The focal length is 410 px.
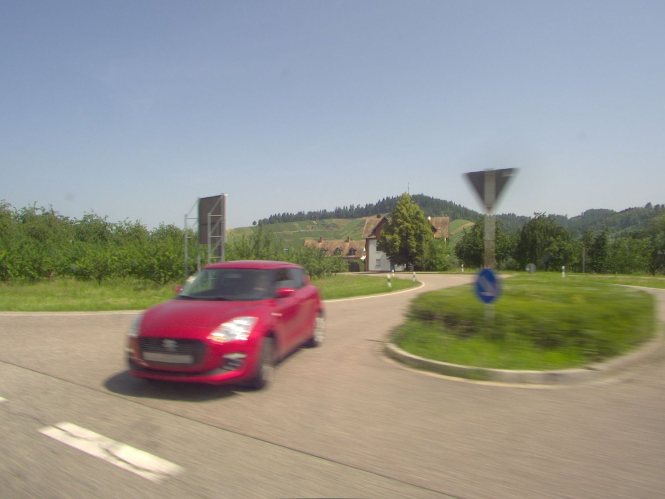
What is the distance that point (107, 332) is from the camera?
850 centimetres

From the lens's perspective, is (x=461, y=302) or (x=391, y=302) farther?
(x=391, y=302)

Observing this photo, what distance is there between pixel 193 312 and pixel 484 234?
62558 millimetres

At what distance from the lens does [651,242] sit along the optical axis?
60925 mm

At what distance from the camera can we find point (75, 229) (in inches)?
2670

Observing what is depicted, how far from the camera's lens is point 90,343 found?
24.1 feet

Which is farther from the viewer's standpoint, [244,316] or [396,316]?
[396,316]

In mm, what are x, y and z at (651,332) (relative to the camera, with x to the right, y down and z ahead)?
(5541, 1387, 7234)

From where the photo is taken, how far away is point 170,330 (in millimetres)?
4374

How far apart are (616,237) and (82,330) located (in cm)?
6755

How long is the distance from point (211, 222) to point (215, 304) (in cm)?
1167

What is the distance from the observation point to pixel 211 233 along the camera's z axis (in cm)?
1544

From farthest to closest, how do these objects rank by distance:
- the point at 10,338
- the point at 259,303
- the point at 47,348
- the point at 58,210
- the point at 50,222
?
1. the point at 58,210
2. the point at 50,222
3. the point at 10,338
4. the point at 47,348
5. the point at 259,303

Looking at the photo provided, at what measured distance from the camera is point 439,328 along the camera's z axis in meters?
7.37

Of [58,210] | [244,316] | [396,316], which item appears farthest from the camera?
[58,210]

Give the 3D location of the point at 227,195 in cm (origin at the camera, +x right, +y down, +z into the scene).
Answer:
(-396, -196, 1537)

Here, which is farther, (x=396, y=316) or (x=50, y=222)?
(x=50, y=222)

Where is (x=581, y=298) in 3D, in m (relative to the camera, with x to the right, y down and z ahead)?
(5.48, 1.04, 9.12)

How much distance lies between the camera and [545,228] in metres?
60.4

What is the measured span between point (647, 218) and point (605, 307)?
2723 inches

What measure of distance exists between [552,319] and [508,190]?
2.08 m

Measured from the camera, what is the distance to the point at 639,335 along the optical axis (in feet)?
22.2

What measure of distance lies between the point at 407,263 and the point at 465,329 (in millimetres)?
66303
